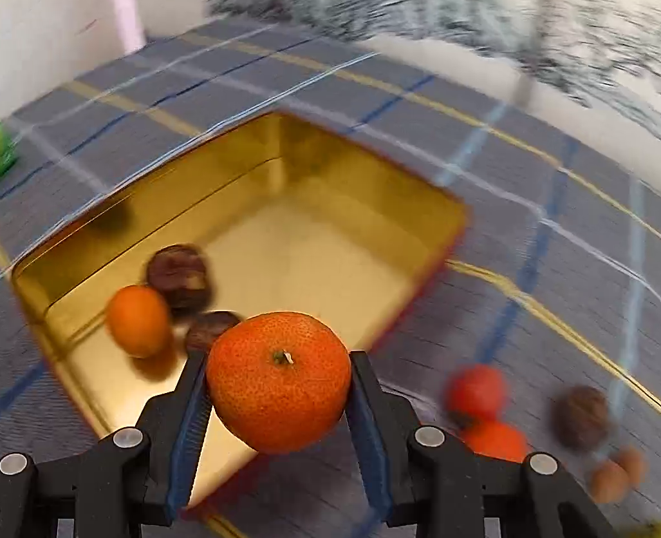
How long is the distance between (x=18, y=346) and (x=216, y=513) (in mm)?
167

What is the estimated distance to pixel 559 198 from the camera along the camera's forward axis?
0.336 m

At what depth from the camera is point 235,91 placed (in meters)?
0.418

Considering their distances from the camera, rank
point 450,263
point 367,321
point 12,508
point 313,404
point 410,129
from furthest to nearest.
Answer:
point 410,129
point 450,263
point 367,321
point 313,404
point 12,508

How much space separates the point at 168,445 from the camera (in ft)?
0.226

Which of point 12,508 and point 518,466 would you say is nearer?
point 12,508

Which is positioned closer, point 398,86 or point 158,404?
point 158,404

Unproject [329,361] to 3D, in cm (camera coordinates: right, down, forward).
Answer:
(0.0, 2.3, 9.9)

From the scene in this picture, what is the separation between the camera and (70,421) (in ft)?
0.571

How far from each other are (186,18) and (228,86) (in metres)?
0.565

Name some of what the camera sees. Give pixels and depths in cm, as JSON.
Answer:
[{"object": "mandarin", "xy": [279, 379], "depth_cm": 9.2}, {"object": "gold tin", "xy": [343, 184], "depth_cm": 30.2}]

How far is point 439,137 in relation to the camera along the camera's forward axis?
0.380 metres

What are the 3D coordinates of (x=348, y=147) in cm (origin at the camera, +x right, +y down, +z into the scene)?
(1.4, -8.7, 27.7)

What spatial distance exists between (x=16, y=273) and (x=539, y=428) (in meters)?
0.319

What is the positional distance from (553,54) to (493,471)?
0.627m

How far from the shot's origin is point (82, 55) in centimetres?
82.7

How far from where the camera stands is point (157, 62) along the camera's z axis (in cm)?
48.2

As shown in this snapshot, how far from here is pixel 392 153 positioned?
1.153 ft
